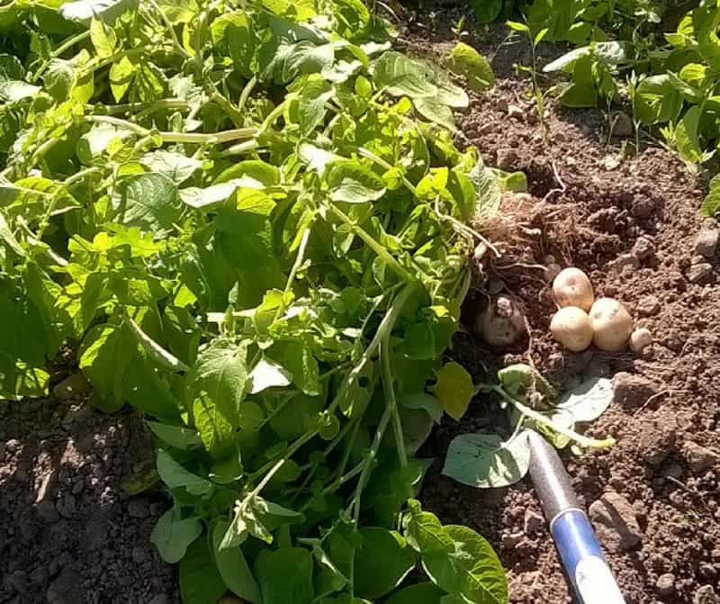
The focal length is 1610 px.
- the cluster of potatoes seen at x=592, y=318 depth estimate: 1.5 meters
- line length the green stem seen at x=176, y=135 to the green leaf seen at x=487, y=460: 0.4 meters
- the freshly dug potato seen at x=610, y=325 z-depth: 1.5 meters
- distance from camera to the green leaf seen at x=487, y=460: 1.5 meters
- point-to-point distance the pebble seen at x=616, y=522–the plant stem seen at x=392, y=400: 0.2 meters
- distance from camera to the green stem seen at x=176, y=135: 1.5 meters
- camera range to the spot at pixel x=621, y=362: 1.5 meters
